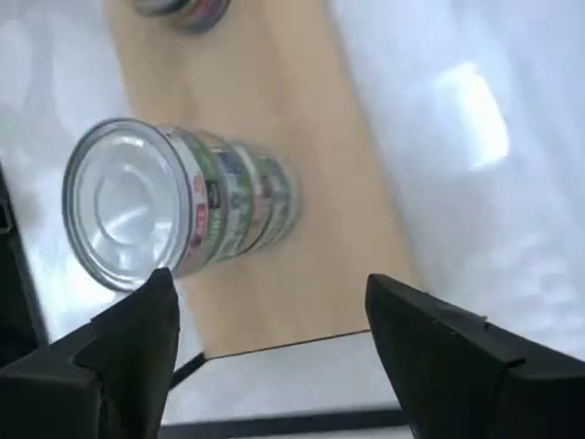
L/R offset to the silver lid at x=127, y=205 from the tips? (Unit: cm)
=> 6.5 cm to the left
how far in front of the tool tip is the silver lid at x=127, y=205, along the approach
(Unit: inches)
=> 3.4 in
